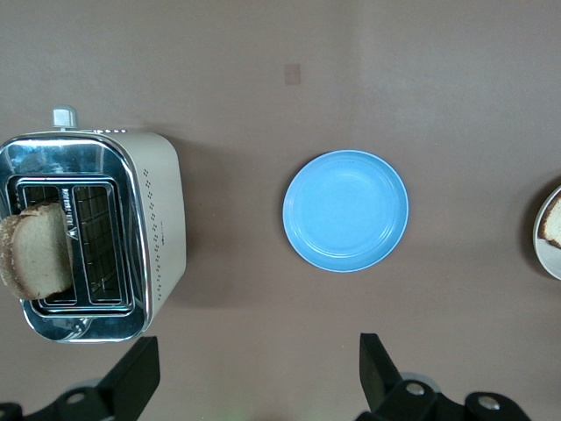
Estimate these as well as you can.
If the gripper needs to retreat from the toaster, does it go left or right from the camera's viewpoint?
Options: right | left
right

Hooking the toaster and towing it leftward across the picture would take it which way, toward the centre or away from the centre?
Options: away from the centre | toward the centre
away from the centre

